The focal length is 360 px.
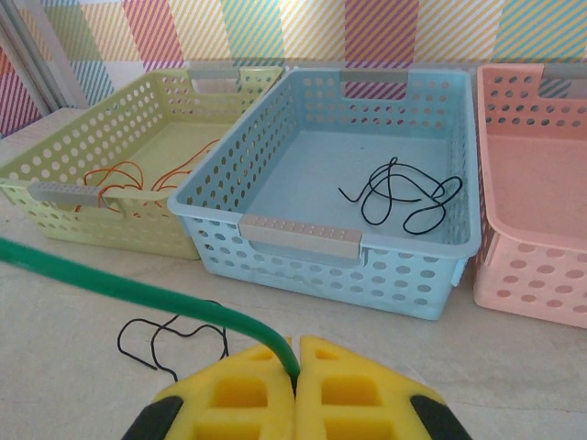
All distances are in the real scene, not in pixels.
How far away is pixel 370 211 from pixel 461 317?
13.2 centimetres

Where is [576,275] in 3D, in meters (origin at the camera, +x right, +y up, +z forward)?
(0.167, -0.031, 0.207)

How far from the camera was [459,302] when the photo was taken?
0.268m

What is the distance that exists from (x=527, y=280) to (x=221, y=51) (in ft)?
1.633

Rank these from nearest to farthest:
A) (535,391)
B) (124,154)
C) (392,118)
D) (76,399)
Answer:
(535,391), (76,399), (392,118), (124,154)

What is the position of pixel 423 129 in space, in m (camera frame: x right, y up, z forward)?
(0.164, 0.112, 0.438)

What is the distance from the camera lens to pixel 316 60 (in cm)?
49.5

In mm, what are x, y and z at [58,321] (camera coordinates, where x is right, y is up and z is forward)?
(-191, -83, 295)

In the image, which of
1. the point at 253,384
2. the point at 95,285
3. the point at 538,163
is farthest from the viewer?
the point at 538,163

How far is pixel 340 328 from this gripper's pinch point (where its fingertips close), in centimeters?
17.8

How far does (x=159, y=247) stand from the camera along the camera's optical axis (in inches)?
12.99

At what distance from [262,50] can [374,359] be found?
44.5 cm

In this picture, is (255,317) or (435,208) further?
(435,208)

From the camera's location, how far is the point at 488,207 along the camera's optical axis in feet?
0.719

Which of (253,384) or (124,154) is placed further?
(124,154)

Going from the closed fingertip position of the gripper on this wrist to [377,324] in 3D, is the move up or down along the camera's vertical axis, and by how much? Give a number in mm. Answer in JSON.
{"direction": "down", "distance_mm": 39}

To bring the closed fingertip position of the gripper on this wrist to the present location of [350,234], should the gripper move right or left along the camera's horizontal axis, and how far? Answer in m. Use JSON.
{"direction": "right", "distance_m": 0.035}

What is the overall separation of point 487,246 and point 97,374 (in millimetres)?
279

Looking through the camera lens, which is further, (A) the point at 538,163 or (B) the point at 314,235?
(A) the point at 538,163

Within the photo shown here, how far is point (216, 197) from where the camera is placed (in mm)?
318

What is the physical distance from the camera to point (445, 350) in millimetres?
240

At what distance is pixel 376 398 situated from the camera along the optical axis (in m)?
0.066

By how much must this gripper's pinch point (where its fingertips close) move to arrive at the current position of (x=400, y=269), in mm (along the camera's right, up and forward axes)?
(69, 4, 134)

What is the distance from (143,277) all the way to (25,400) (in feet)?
0.385

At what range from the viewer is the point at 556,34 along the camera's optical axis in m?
0.385

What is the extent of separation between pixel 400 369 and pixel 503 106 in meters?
0.341

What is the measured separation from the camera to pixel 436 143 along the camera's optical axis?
43.0cm
